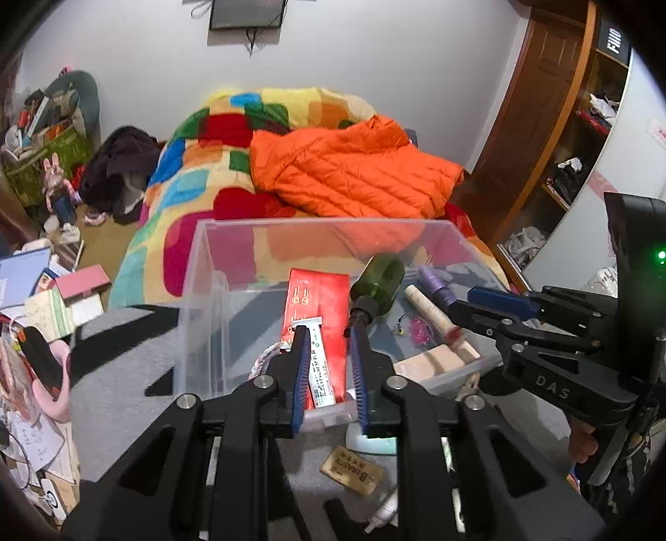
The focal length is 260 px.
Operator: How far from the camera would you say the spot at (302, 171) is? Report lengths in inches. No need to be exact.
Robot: 20 inches
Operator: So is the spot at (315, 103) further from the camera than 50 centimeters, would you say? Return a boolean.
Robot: true
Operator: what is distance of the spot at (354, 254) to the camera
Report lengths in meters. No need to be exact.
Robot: 0.26 meters
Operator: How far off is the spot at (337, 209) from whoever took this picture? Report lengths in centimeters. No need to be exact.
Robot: 44 centimeters
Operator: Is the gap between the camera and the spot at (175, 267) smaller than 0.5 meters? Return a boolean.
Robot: true
